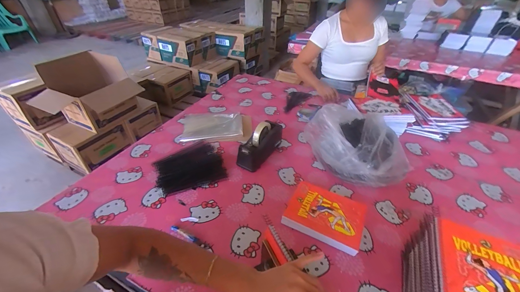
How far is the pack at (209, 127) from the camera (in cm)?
99.1
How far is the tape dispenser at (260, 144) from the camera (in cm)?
83.0
